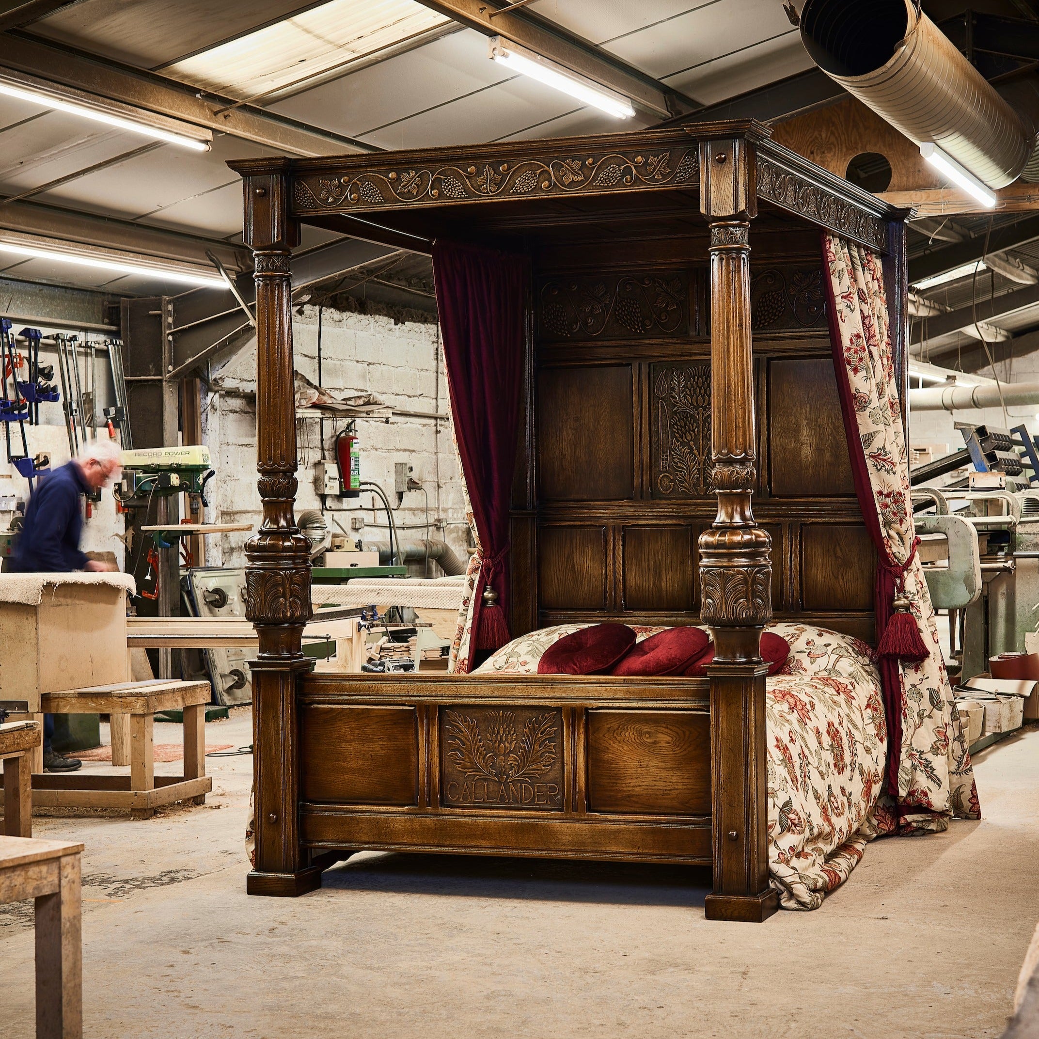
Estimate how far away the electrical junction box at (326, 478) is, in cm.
1164.1
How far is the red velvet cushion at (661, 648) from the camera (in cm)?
497.7
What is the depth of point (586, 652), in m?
5.160
